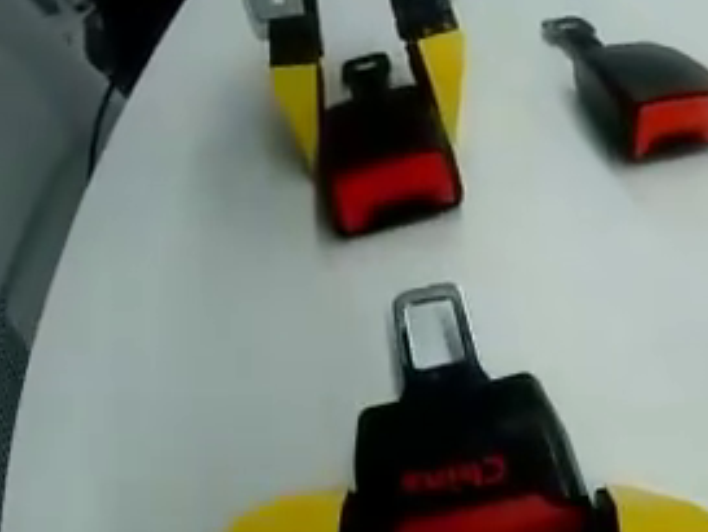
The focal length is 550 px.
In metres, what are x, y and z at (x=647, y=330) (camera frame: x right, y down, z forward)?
(0.086, 0.020, 0.145)

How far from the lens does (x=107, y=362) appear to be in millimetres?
198

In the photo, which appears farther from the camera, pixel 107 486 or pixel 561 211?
pixel 561 211

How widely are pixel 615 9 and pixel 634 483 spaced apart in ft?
1.07

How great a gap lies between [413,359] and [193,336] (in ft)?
0.28

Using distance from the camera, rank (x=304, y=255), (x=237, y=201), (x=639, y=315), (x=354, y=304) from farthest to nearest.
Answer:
(x=237, y=201), (x=304, y=255), (x=354, y=304), (x=639, y=315)

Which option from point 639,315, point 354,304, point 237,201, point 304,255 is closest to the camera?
point 639,315

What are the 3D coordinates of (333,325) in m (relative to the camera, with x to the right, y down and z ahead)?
(-0.007, 0.019, 0.181)

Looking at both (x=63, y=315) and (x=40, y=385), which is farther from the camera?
(x=63, y=315)

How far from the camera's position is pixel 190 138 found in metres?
0.32

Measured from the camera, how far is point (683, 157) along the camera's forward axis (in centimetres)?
19.5

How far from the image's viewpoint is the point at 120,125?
37.2 centimetres

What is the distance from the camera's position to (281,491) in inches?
5.59

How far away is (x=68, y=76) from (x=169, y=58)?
103 mm

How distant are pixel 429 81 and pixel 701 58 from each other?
0.545 ft

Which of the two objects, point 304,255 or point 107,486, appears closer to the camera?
point 107,486

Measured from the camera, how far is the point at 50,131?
1.229 ft

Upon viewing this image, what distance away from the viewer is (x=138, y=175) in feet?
0.99

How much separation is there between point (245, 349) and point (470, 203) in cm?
10.0

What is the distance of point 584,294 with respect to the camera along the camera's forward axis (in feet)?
0.53

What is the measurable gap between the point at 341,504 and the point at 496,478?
0.03 metres

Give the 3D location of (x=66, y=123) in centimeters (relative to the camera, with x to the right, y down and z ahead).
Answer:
(-23.4, -11.0, 38.7)

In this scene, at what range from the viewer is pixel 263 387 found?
17.0 centimetres
